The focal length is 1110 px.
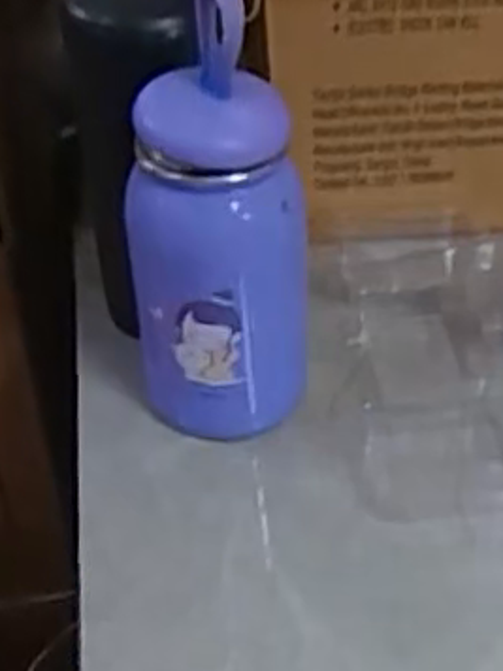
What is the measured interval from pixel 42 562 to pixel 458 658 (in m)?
0.489

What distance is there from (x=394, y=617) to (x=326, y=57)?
297mm

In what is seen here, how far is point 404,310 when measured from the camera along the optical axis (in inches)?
23.25

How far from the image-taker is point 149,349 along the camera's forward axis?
0.493 m

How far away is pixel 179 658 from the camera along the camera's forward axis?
0.418 meters

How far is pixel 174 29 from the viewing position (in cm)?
49.4

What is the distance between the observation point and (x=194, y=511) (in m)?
0.487

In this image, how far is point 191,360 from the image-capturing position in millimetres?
484

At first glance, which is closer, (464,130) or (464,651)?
(464,651)

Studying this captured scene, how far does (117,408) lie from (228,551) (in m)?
0.113

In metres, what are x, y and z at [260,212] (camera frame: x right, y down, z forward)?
(0.004, -0.048, 0.451)

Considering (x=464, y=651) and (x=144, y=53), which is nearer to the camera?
(x=464, y=651)

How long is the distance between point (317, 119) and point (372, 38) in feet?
0.164

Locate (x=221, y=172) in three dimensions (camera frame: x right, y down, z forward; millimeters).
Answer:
(-11, -61, 438)

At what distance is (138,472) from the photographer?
20.02 inches

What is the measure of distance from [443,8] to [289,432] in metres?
0.230

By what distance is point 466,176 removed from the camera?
62.8cm

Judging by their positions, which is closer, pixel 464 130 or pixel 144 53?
pixel 144 53

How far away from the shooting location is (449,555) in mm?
451

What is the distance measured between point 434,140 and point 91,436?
0.249 meters

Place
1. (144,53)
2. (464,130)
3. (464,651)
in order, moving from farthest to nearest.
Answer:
(464,130), (144,53), (464,651)

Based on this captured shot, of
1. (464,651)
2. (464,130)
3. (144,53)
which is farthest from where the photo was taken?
(464,130)

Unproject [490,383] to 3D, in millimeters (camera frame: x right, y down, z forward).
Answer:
(118, 24, 537)
